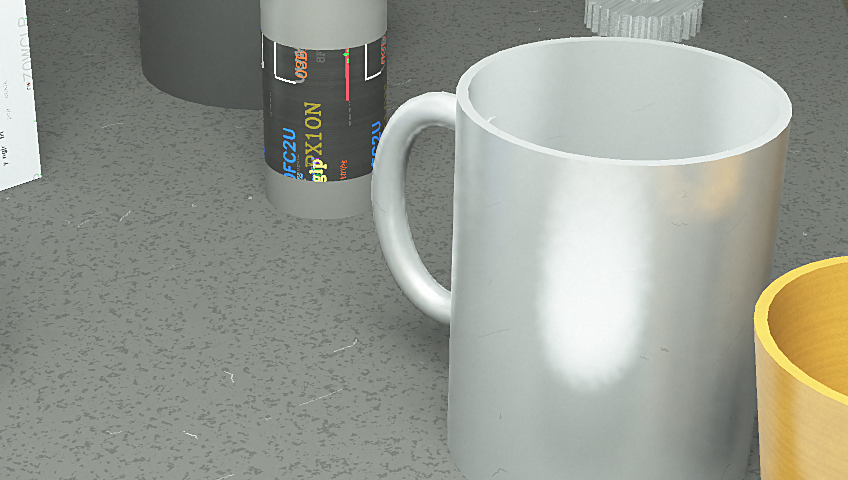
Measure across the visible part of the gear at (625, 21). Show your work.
Physical size ~ 5.3 cm
Endpoints: (584, 21), (701, 21)
Size in the image = 701 - 584 = 117 px
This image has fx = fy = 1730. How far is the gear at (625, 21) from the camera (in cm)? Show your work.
Depth = focal length * physical size / size in the image = 1730 * 5.3 / 117 = 78.4 cm
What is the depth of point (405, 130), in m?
0.490
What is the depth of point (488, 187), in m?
0.432
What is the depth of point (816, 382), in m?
0.369
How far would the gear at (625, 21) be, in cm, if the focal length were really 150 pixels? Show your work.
Depth = focal length * physical size / size in the image = 150 * 5.3 / 117 = 6.8 cm
